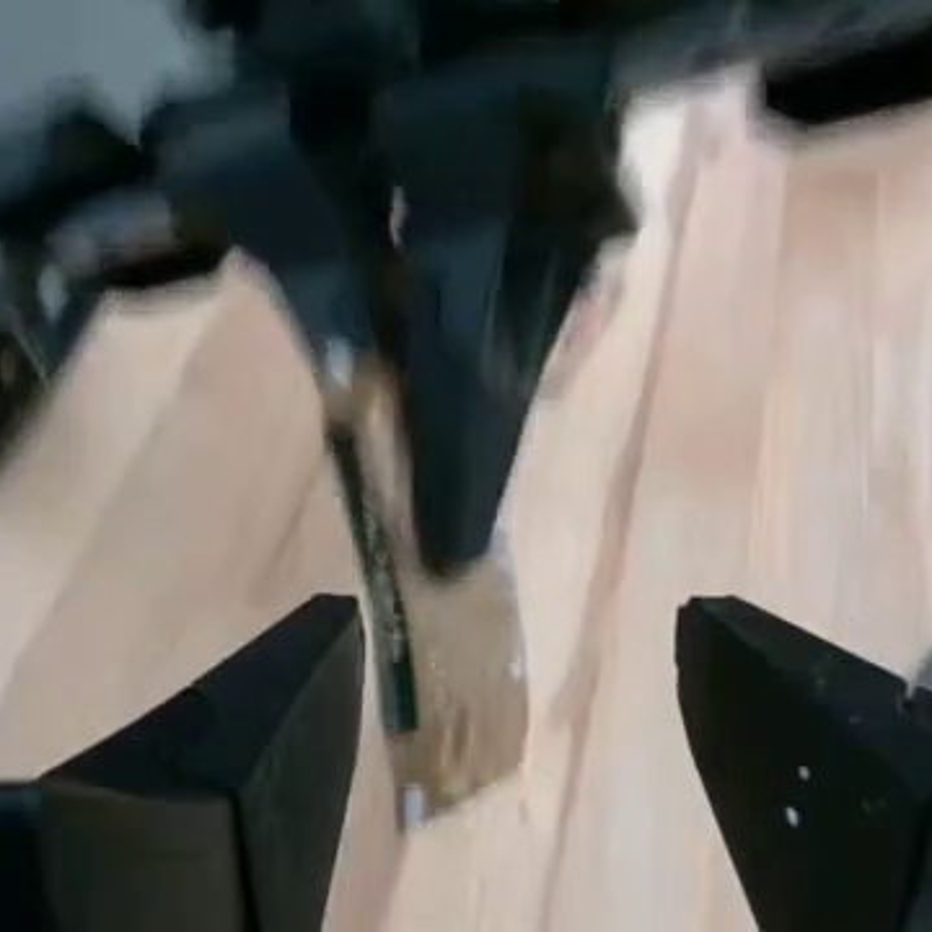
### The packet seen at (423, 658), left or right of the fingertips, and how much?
1.3 centimetres to the left.

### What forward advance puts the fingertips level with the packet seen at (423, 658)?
1.2 centimetres.

